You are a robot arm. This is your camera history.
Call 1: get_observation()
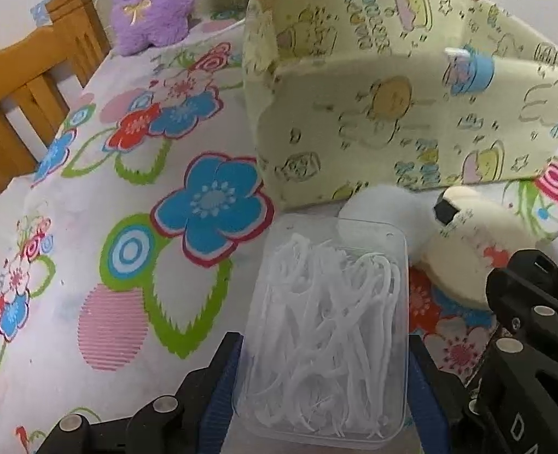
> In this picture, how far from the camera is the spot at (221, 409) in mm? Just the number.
83
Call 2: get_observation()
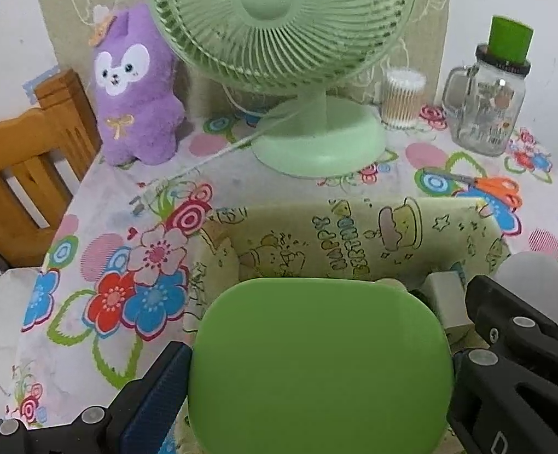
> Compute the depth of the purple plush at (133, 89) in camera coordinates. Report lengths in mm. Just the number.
372
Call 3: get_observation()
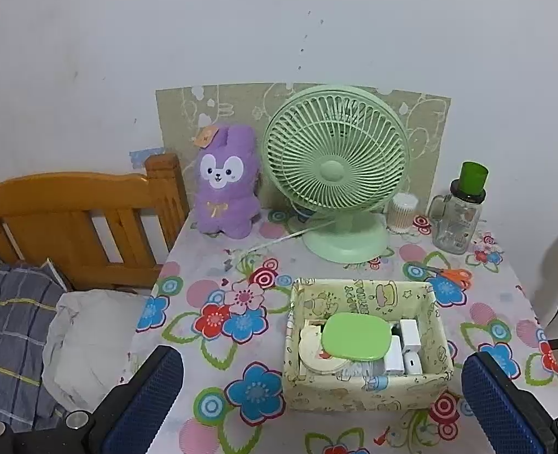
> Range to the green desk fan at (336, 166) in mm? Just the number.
458
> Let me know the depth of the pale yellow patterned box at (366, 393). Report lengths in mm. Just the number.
338
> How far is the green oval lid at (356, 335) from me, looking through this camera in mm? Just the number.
420
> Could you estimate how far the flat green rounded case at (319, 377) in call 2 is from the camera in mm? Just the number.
98
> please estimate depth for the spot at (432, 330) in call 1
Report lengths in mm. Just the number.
153
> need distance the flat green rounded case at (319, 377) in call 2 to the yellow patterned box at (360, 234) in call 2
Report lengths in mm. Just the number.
143
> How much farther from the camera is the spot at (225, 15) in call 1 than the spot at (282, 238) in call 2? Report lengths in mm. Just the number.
236
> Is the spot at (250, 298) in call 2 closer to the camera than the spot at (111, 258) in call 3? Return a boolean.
True
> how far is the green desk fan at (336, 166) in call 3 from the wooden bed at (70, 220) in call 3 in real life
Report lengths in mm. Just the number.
750
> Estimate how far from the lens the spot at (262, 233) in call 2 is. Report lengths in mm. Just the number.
228
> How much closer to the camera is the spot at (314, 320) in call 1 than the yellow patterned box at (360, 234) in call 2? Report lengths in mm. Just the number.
112
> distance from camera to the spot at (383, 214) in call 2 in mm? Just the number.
214
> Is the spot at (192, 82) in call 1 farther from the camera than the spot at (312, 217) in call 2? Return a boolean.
True
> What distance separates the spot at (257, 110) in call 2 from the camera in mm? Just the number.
497
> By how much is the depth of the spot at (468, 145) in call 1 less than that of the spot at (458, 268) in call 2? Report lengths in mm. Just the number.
67
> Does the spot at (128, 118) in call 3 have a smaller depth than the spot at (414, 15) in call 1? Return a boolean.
False
